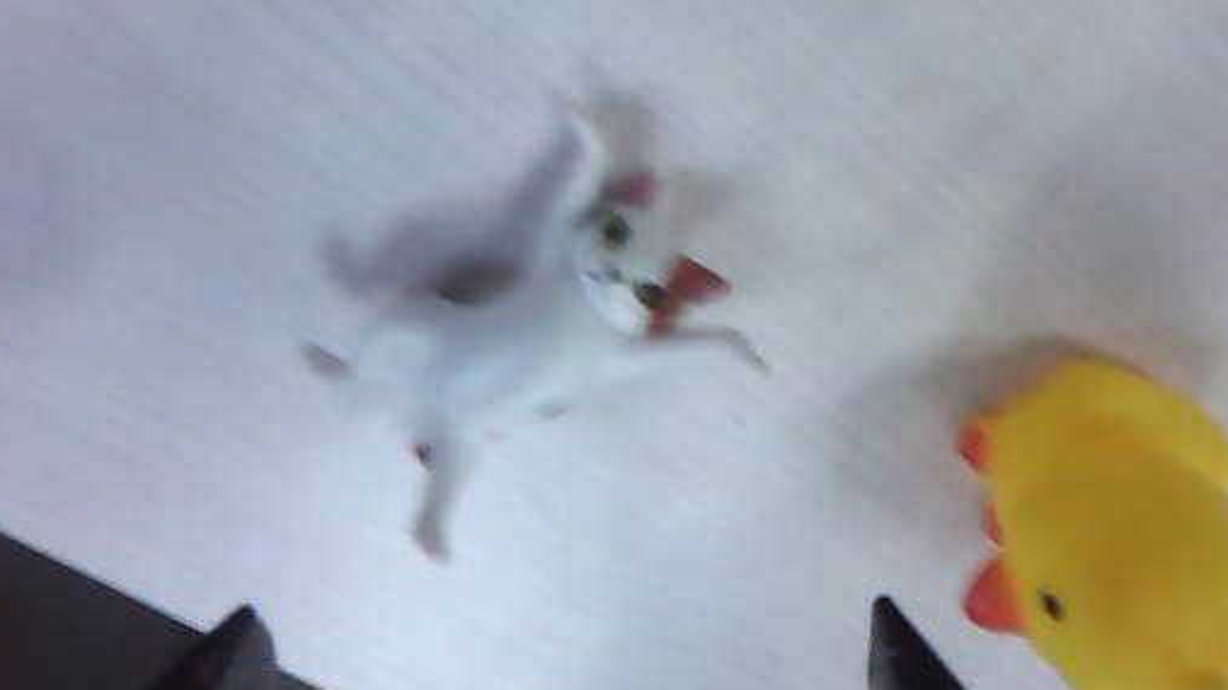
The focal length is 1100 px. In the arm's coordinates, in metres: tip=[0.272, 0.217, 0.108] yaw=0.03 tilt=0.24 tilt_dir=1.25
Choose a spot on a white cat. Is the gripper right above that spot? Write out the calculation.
White cat: pixel (584, 318)
Where the gripper would land: (591, 272)
Error right in the image ~ -0.001 m
Error up in the image ~ -0.008 m
Image right, in the arm's axes = (cos(yaw), sin(yaw)) = (cos(0.03), sin(0.03)) = (1.000, 0.030)
Image up, in the arm's axes = (-sin(yaw), cos(yaw)) = (-0.030, 1.000)
Move = error right * image right + error up * image up = -0.001 * (1.000, 0.030) + (-0.008) * (-0.030, 1.000) = (-0.001, -0.008) m
New position = tip + move = (0.272, 0.217) + (-0.001, -0.008) = (0.271, 0.209) m
Distance to move = sqrt((-0.001)**2 + (-0.008)**2) = 0.008 m
Lined up (within 0.02 m)? 0.008 < 0.02, so yes
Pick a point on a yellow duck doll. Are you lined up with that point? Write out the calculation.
Yellow duck doll: pixel (1134, 572)
Where the gripper would land: (591, 272)
Error right in the image ~ 0.071 m
Error up in the image ~ -0.027 m
Image right, in the arm's axes = (cos(yaw), sin(yaw)) = (cos(0.03), sin(0.03)) = (1.000, 0.030)
Image up, in the arm's axes = (-sin(yaw), cos(yaw)) = (-0.030, 1.000)
Move = error right * image right + error up * image up = 0.071 * (1.000, 0.030) + (-0.027) * (-0.030, 1.000) = (0.072, -0.025) m
New position = tip + move = (0.272, 0.217) + (0.072, -0.025) = (0.344, 0.192) m
Distance to move = sqrt(0.072**2 + (-0.025)**2) = 0.076 m
Lined up (within 0.02 m)? 0.076 >= 0.02, so no
